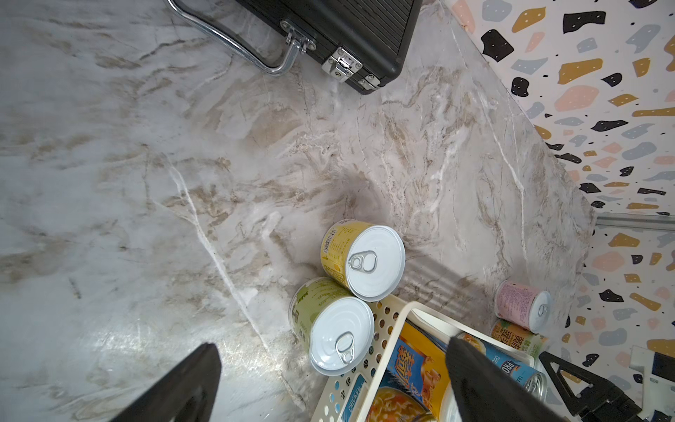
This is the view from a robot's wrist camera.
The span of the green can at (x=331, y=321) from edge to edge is 7.3 centimetres.
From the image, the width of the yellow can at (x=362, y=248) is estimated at 9.3 centimetres.
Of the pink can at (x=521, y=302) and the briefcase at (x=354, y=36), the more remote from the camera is the pink can.
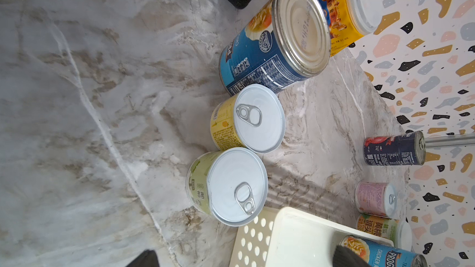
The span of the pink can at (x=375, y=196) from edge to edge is 9.5 centimetres.
